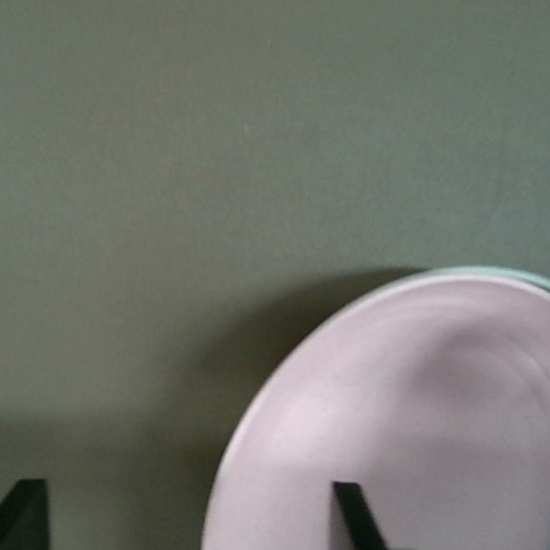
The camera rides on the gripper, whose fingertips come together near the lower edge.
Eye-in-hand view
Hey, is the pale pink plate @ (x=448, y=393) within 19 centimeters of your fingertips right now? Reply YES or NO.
YES
